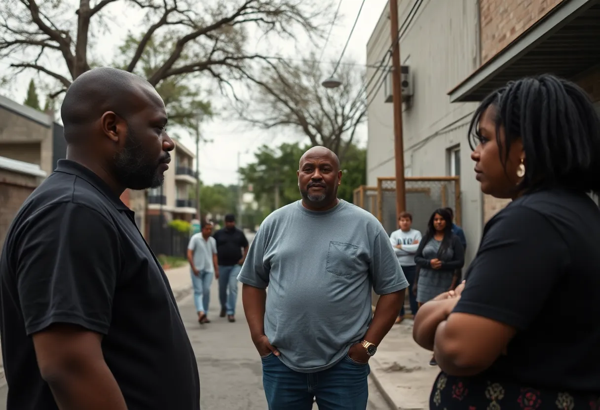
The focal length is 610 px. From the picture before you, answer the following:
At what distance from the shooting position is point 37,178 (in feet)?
43.8

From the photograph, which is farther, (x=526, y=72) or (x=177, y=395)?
(x=526, y=72)

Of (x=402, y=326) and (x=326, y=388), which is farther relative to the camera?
(x=402, y=326)

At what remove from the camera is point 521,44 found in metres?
6.05

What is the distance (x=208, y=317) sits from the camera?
1177 centimetres

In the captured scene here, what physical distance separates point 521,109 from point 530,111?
1.0 inches

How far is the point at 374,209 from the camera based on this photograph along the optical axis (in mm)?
11742

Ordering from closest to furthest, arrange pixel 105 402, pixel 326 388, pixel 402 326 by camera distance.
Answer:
pixel 105 402, pixel 326 388, pixel 402 326

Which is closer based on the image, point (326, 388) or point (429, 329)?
point (429, 329)

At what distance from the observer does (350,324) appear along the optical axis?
323 centimetres

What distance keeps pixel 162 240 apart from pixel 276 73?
20636 mm

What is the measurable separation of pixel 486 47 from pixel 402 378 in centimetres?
590

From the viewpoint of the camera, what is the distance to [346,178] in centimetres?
4056

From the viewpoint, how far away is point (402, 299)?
3.43 m

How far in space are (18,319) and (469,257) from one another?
390 inches

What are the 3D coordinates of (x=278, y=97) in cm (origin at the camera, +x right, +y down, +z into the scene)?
(-61, -307, 1731)

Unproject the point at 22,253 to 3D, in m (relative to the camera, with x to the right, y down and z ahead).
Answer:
(-0.68, 0.12, 1.50)

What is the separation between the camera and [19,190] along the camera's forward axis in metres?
12.6

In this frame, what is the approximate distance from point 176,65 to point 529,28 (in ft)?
59.0

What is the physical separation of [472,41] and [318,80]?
729 inches

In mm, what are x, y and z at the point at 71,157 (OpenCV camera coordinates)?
(-663, -138, 1768)

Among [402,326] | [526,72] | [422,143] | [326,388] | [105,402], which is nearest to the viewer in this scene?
[105,402]

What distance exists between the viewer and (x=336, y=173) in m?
3.56
